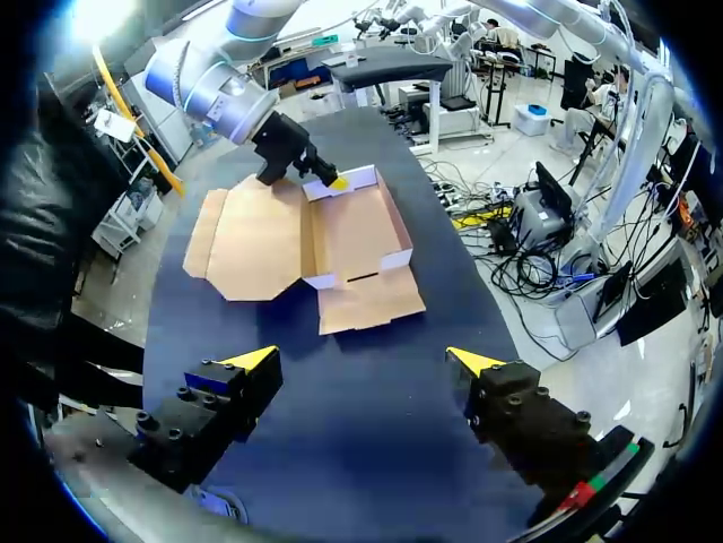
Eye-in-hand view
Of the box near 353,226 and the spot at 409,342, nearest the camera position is the spot at 409,342.
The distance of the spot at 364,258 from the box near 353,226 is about 7 cm.
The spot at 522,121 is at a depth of 167 cm.
